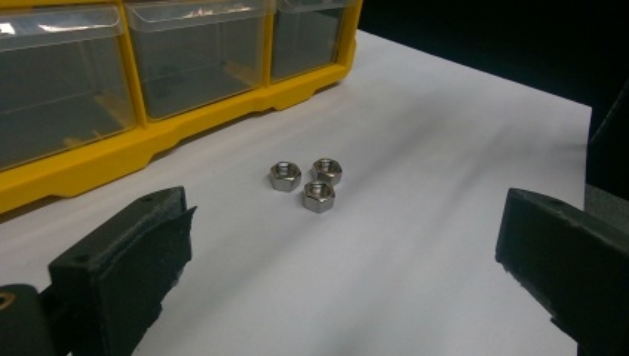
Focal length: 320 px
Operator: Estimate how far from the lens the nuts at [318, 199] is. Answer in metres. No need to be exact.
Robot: I'd say 0.22 metres.
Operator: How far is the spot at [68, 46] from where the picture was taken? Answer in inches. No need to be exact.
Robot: 7 inches from the camera.
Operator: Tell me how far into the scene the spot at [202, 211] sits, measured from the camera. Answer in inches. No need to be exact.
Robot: Close to 8 inches.
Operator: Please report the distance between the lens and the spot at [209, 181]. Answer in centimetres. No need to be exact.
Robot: Close to 23 centimetres.
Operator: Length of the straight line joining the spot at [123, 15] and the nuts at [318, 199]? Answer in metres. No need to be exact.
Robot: My estimate is 0.16 metres.
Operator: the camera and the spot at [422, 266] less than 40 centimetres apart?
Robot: yes
